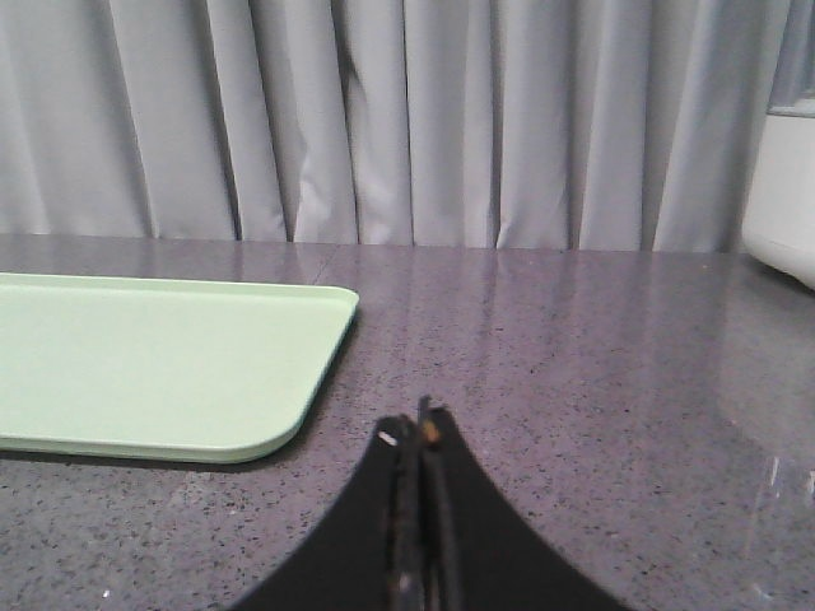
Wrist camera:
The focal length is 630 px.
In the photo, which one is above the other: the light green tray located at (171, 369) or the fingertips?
the light green tray located at (171, 369)
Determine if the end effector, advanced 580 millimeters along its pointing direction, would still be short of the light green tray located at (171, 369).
no
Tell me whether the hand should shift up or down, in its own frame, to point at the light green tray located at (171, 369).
down
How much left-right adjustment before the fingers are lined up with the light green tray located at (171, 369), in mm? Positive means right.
-157
